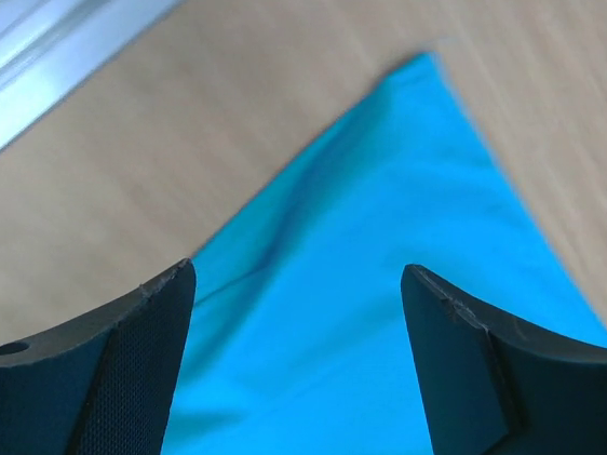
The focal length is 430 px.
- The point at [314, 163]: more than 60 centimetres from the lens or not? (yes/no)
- no
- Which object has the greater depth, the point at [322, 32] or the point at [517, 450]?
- the point at [322, 32]
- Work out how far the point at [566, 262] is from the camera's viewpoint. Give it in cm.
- 32.4 centimetres
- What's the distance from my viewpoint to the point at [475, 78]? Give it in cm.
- 27.0 centimetres
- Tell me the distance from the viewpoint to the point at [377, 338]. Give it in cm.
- 29.0 centimetres
